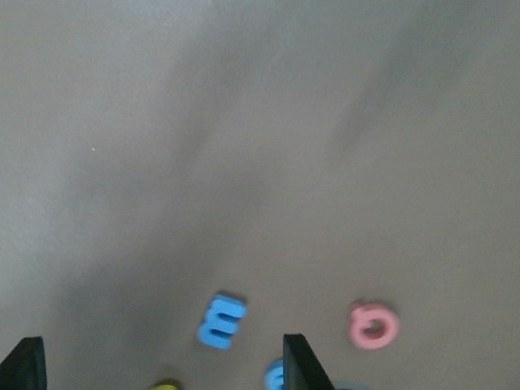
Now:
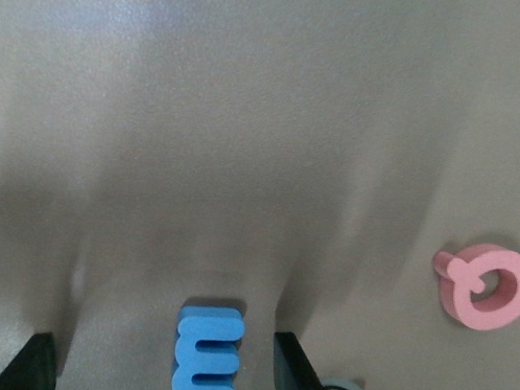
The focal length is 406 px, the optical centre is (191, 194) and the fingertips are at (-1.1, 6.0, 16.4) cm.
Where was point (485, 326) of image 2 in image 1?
[368, 346]
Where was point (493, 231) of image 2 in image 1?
[385, 299]
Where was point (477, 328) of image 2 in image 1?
[364, 347]
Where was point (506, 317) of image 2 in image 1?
[381, 343]
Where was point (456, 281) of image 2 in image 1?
[358, 319]
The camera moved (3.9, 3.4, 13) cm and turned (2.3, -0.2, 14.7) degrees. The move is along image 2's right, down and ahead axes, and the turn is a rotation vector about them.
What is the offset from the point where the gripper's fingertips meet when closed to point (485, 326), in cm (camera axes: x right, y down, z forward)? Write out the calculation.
Match in image 1: (368, 346)
Lens distortion: small
With the camera's turn undone = (368, 346) rotated by (-2.3, 0.2, -14.7) degrees = (408, 314)
Disparity in x = 408 − 485 = -77 px
Pixels from centre = 408 − 191 = 217 px
Depth = (focal length × move right − pixels from centre × move ahead) / disparity = (406 × 3.9 − 217 × 13) / (-77) = (1583.4 − 2821) / (-77) = -1237.6 / (-77) = 16.1 cm
Right of the camera ≈ 11.8 cm
Down from the camera ≈ 5.3 cm
Offset = (right, down, depth) − fingertips = (11.8, 5.3, 16.1) − (-1.1, 6.0, 16.4) = (12.9, -0.7, -0.3) cm
Is that point where the fingertips would close? no
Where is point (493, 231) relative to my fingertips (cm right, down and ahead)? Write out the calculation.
Match in image 1: (385, 299)
Lens distortion: small
With the camera's turn undone = (385, 299) rotated by (-2.3, 0.2, -14.7) degrees = (411, 263)
Disparity in x = 411 − 493 = -82 px
Pixels from centre = 411 − 191 = 220 px
Depth = (focal length × move right − pixels from centre × move ahead) / disparity = (406 × 3.9 − 220 × 13) / (-82) = (1583.4 − 2860) / (-82) = -1276.6 / (-82) = 15.6 cm
Right of the camera ≈ 11.8 cm
Down from the camera ≈ 1.5 cm
Offset = (right, down, depth) − fingertips = (11.8, 1.5, 15.6) − (-1.1, 6.0, 16.4) = (12.9, -4.5, -0.8) cm
Is that point where the fingertips would close? no
